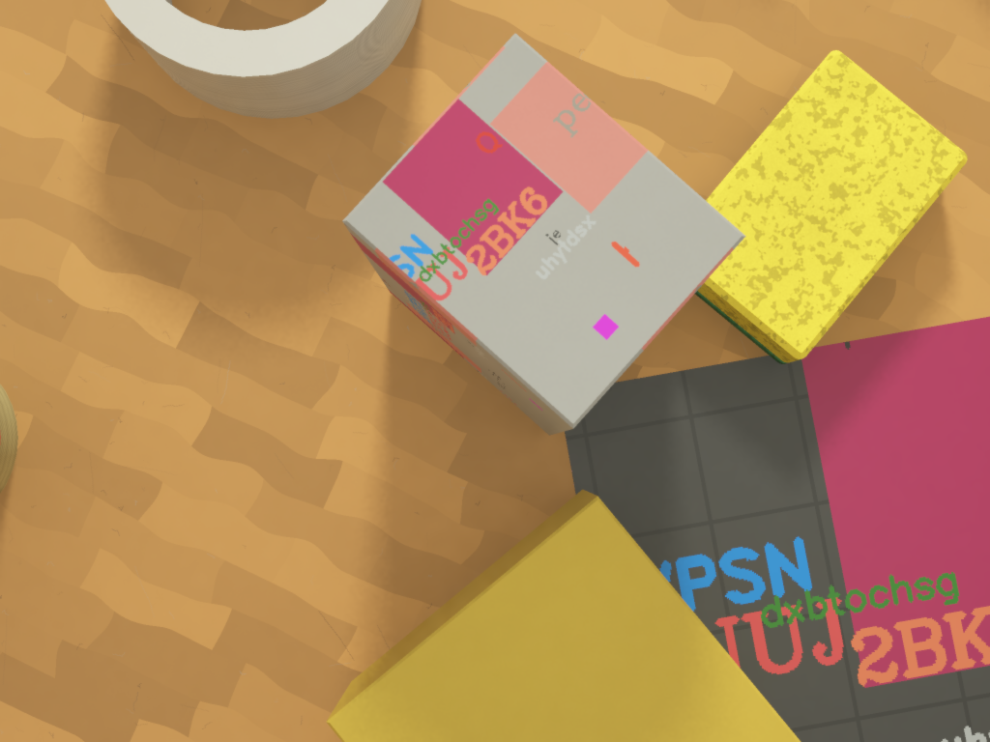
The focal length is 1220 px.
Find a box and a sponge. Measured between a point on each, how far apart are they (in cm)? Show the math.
Box: pixel (538, 237), depth ≈ 29.0 cm
Sponge: pixel (823, 206), depth ≈ 39.8 cm
Gap across the image ≈ 9.9 cm
Depth gap = 39.8 - 29.0 = 10.8 cm
Distance = sqrt(gap across the image^2 + depth gap^2) = sqrt(9.9^2 + 10.8^2) = 14.7 cm
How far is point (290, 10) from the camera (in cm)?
42.9
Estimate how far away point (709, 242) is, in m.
0.290
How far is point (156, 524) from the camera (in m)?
0.418
